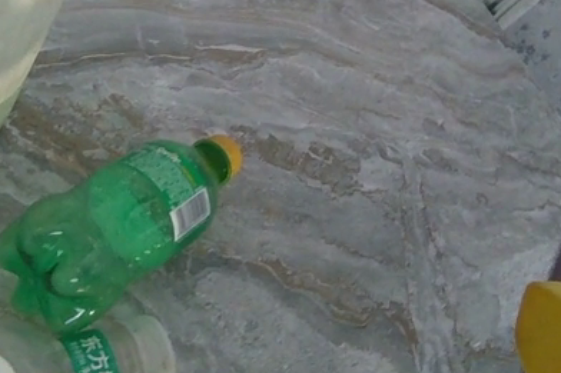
Operator: From the camera, how far is the green bottle, in mm?
Robot: Roughly 251mm
Operator: Need to know: does aligning with the green bottle require a leftward move of the jaws?
Robot: Yep
